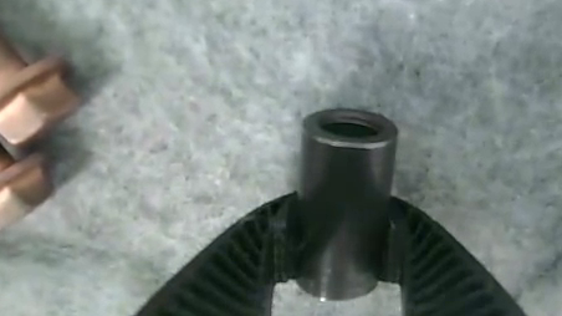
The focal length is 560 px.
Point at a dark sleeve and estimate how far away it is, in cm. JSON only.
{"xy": [345, 177], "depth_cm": 10.1}
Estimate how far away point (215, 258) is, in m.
0.100
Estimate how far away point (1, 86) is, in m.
0.102
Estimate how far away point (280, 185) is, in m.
0.122
